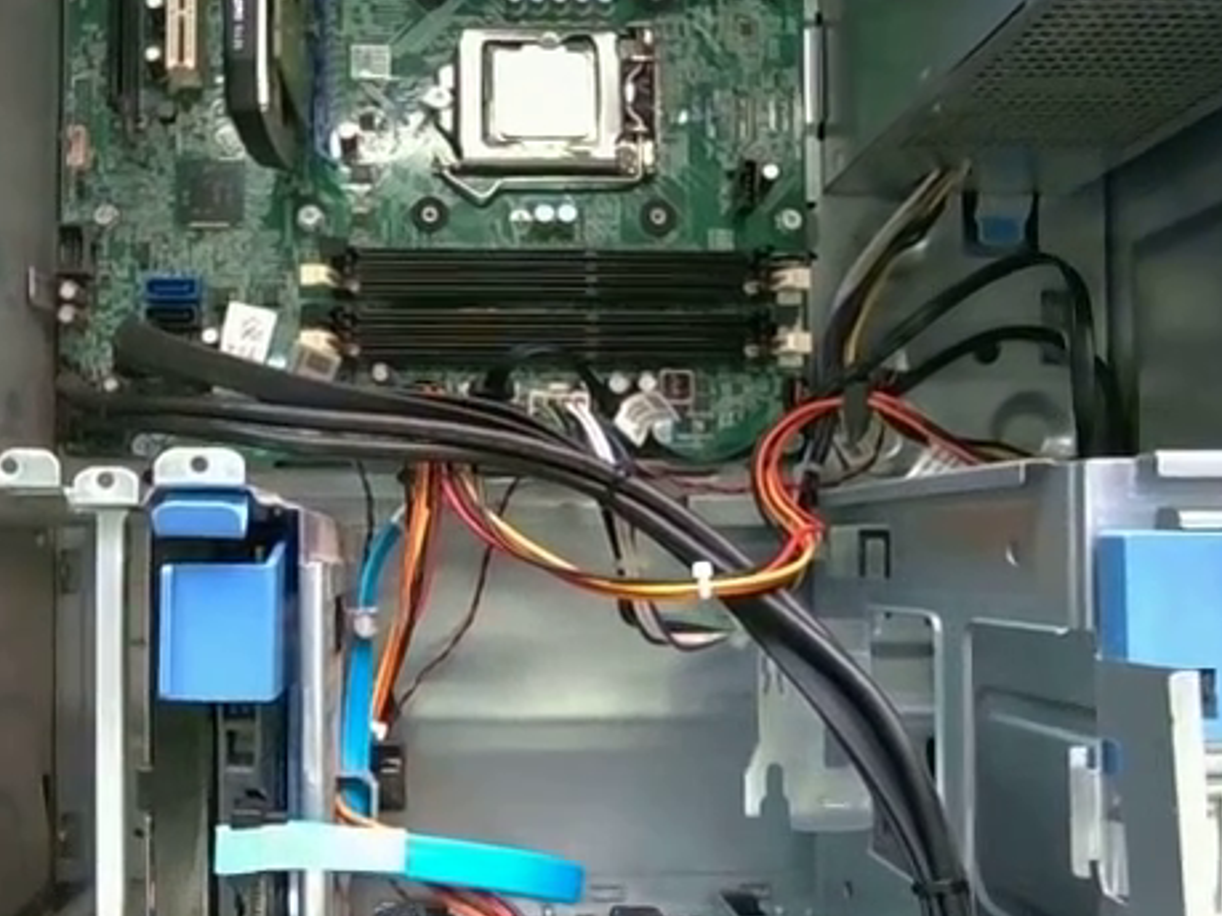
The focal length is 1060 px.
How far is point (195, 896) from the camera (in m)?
0.203
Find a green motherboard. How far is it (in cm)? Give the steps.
Pixel: (539, 78)
Endpoints: (62, 169), (802, 169)
Apparent span = 802 - 62 = 740 px
Physical span ≈ 24.2 cm
Depth = focal length * physical span / apparent span = 1060 * 24.2 / 740 = 34.7 cm
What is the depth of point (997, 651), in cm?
23.2
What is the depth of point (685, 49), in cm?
34.7
